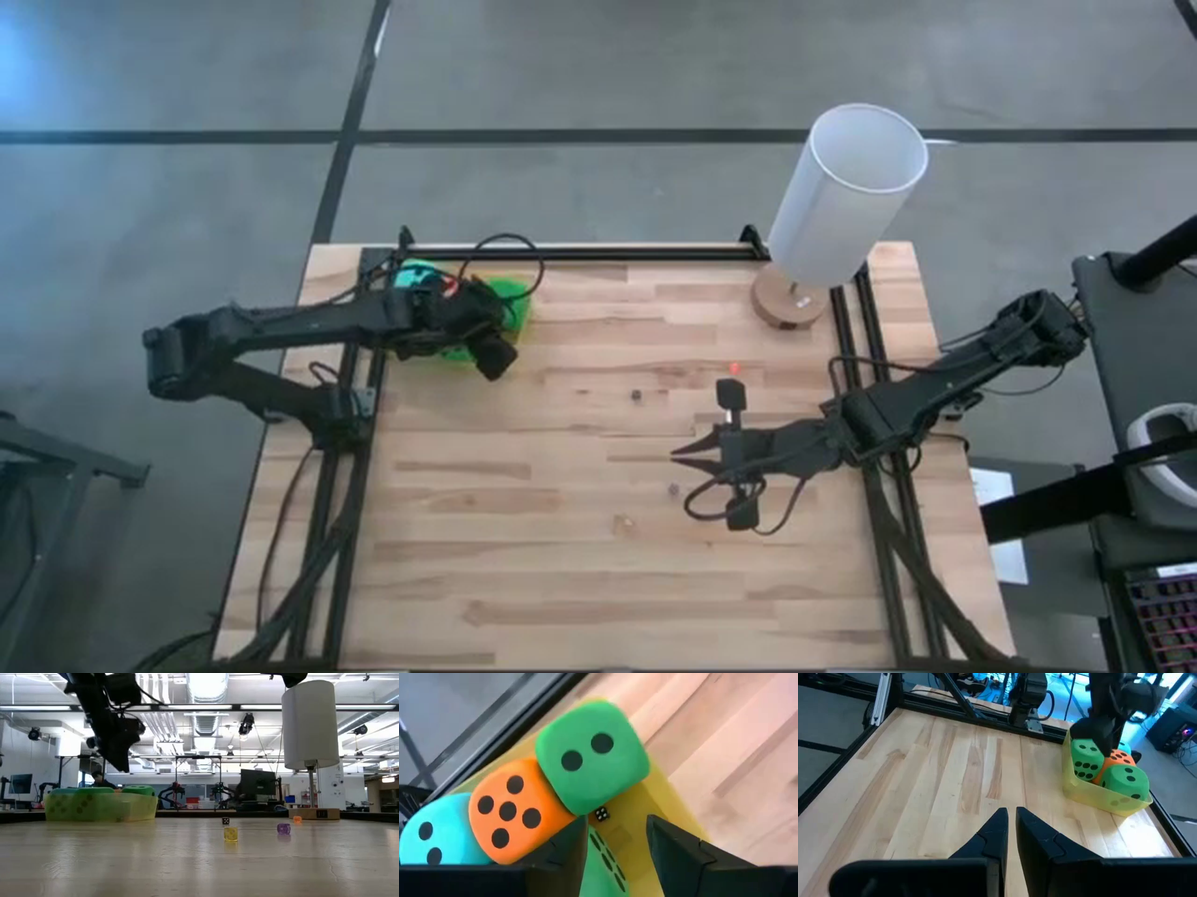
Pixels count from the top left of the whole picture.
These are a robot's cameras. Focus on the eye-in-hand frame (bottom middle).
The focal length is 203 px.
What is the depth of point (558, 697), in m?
0.285
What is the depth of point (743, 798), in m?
0.210
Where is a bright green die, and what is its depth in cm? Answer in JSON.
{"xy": [589, 757], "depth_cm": 15.7}
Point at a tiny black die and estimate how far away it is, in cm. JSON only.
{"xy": [601, 813], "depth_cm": 23.6}
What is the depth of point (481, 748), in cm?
28.5
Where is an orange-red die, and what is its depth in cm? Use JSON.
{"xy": [511, 811], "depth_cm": 16.9}
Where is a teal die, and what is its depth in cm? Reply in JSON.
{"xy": [430, 840], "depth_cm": 17.9}
